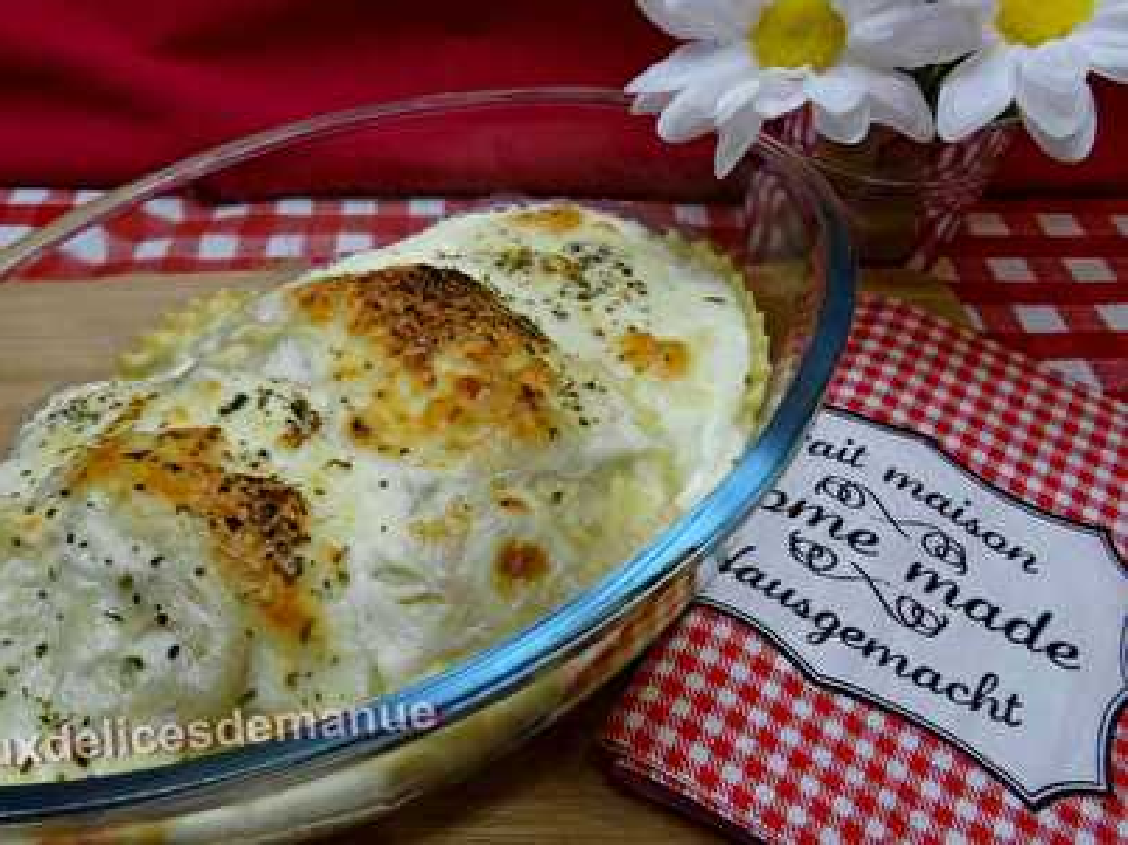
- the glass vase located at [902, 186] camera range: 60.3cm
